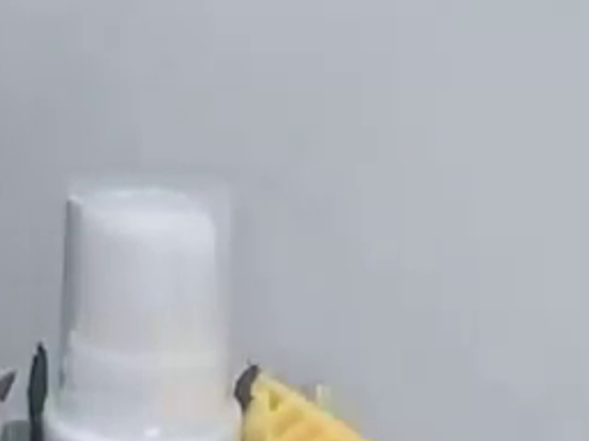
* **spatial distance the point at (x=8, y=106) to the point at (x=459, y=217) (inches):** 14.9
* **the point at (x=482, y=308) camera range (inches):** 22.2
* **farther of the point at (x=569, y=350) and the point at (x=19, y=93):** point at (x=19, y=93)
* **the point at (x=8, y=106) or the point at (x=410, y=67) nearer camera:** point at (x=410, y=67)
